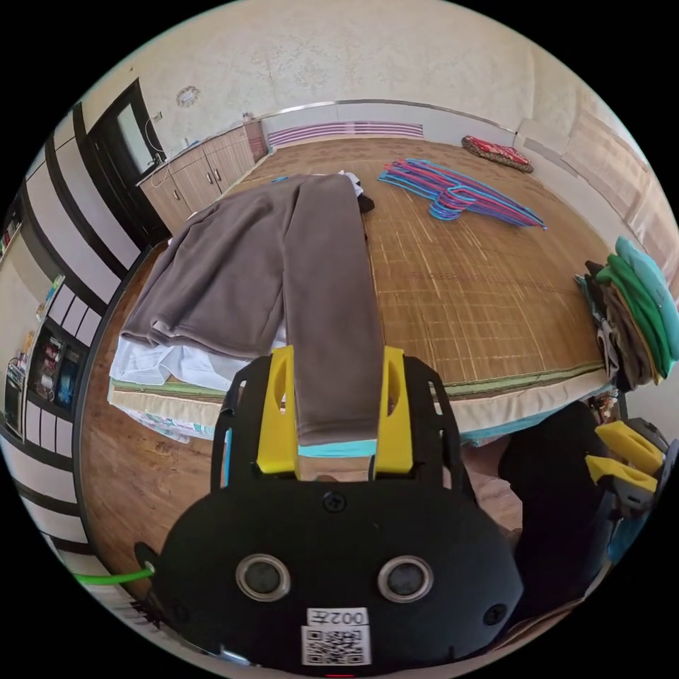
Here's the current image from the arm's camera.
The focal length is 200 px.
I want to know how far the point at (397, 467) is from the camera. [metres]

about 0.060 metres

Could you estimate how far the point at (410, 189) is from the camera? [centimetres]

about 52.3 centimetres

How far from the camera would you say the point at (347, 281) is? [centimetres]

about 30.7 centimetres

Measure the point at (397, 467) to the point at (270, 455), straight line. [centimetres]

about 4.5 centimetres

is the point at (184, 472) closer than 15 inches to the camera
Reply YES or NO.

NO

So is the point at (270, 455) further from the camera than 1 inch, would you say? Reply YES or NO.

YES

